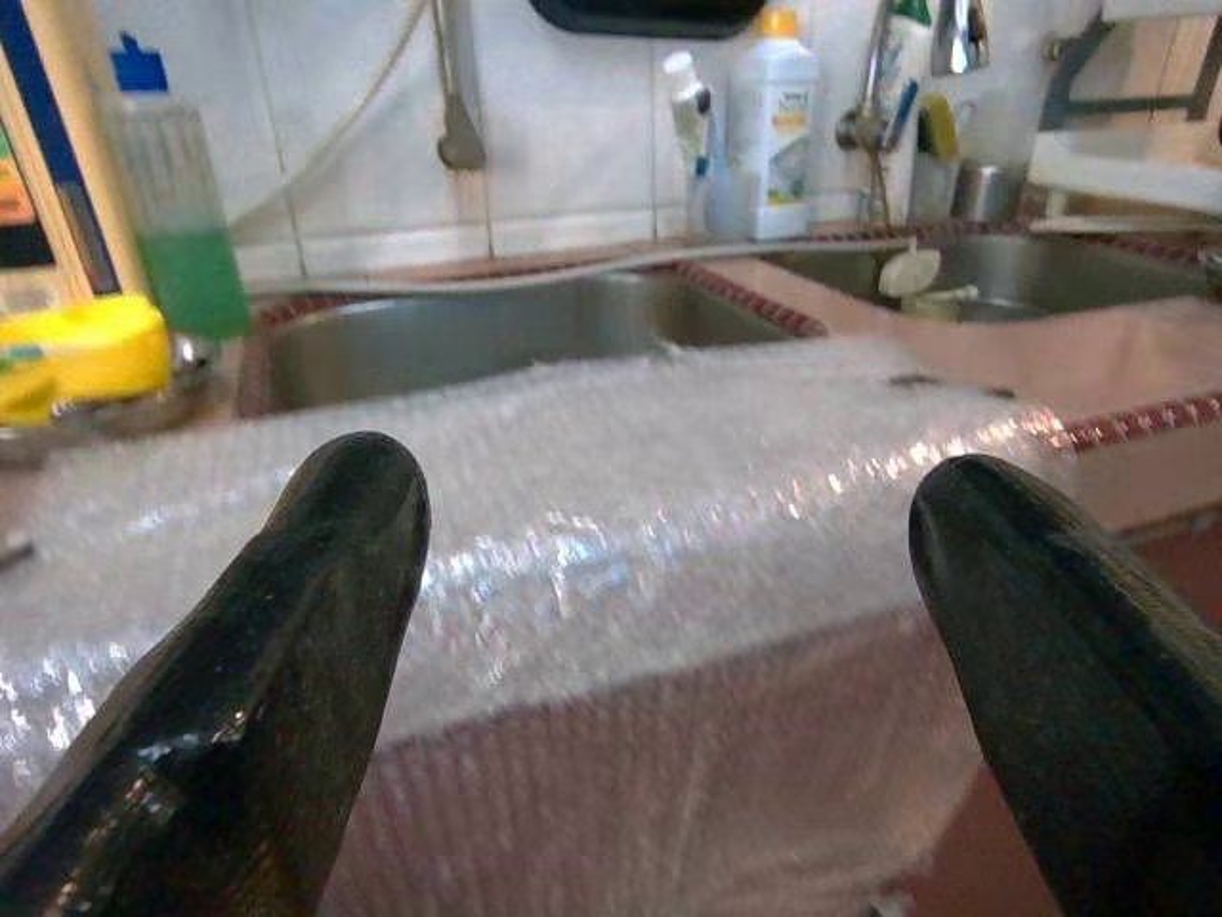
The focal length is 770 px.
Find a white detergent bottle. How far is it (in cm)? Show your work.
Location: (774, 77)
Edge pixels: (730, 122), (810, 126)
Apparent size = sqrt((810 - 730)**2 + (126 - 122)**2) = 80 px
Physical size ~ 8.7 cm
Distance = focal length * physical size / apparent size = 770 * 8.7 / 80 = 83.7 cm
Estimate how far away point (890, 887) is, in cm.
48.6
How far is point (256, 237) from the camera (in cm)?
74.6
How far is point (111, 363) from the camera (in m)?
0.420
